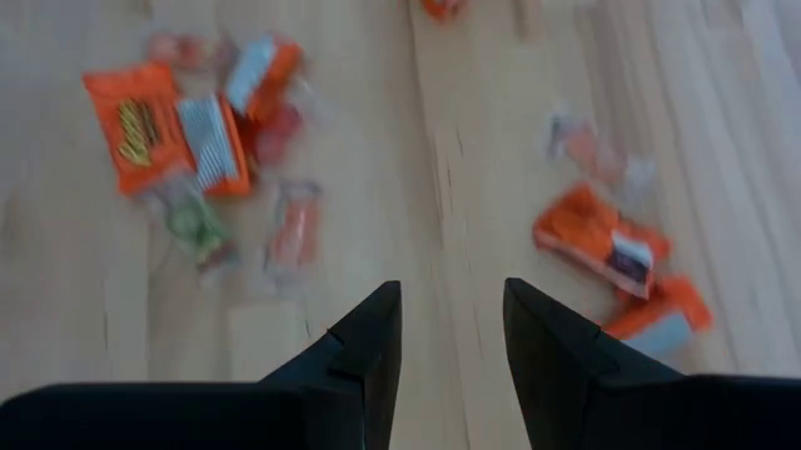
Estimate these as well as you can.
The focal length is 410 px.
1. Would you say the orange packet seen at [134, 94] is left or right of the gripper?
left
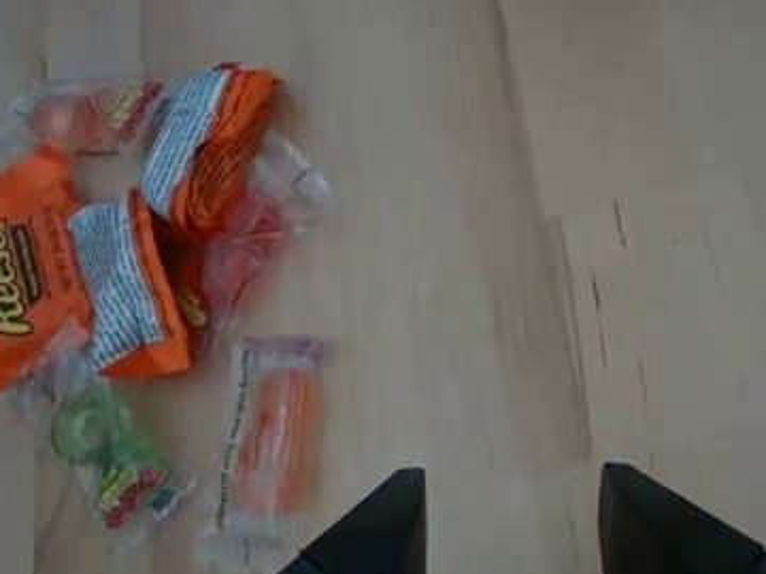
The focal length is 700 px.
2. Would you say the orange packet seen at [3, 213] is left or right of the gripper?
left
